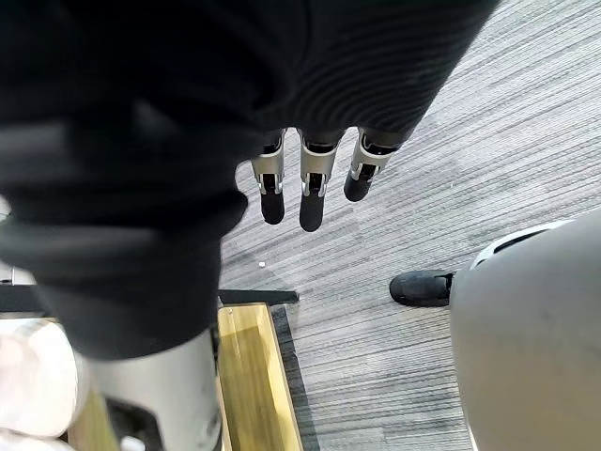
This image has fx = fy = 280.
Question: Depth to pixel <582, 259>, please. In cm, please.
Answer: approx. 12.7 cm

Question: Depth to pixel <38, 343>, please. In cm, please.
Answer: approx. 23.6 cm

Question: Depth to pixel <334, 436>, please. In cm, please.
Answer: approx. 57.4 cm

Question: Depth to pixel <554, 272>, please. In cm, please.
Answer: approx. 13.8 cm

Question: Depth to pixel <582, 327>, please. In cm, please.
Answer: approx. 12.0 cm

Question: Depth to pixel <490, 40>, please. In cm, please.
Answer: approx. 54.0 cm

